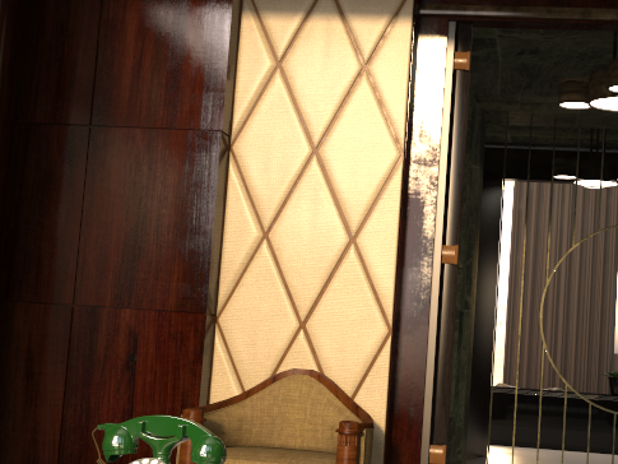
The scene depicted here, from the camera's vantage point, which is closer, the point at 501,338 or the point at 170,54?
the point at 170,54

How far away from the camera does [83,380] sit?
3790mm

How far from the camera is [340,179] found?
12.4 feet

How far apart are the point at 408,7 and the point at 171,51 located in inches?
32.1

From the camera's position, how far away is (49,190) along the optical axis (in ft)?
12.8

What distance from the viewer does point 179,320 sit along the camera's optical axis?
3.75 metres

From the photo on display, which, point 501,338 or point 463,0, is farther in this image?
point 501,338

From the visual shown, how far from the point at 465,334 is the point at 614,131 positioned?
49.5 inches

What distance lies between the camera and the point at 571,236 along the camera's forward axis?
549cm

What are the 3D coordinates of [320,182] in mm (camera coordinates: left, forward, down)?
(-40, 3799, -165)

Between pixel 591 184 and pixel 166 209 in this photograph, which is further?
pixel 591 184

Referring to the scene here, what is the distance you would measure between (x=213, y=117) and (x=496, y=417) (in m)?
2.44

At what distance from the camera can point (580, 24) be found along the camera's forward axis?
3840 millimetres

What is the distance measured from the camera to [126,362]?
3769 millimetres

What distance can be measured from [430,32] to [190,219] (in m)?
1.05

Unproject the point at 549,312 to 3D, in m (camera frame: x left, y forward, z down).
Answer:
(-1.18, 5.47, 0.40)

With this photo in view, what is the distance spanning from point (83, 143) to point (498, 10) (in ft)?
4.88

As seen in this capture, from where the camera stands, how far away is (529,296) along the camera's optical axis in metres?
5.50

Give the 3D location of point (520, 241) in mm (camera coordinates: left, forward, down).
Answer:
(-1047, 5539, 47)

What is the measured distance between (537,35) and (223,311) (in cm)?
197

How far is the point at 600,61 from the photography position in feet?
16.9
